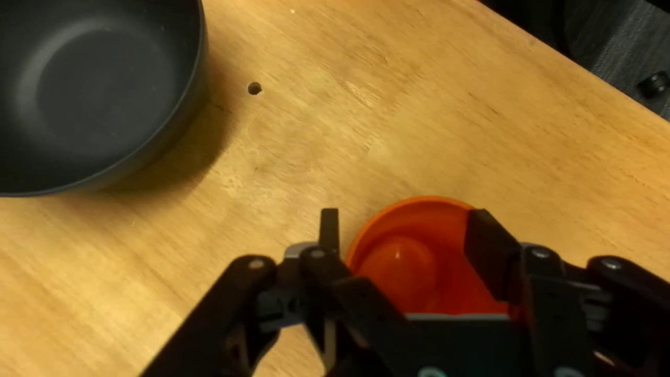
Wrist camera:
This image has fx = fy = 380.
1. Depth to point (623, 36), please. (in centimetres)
About 113.2 centimetres.
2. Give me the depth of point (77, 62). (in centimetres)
26.8 centimetres or so.
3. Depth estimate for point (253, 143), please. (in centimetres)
26.7 centimetres, roughly.
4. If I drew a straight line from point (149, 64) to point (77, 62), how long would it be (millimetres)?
About 50 millimetres, straight-line.
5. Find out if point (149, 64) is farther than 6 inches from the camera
Yes.
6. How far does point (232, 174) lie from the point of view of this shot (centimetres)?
Looks like 26.3 centimetres.
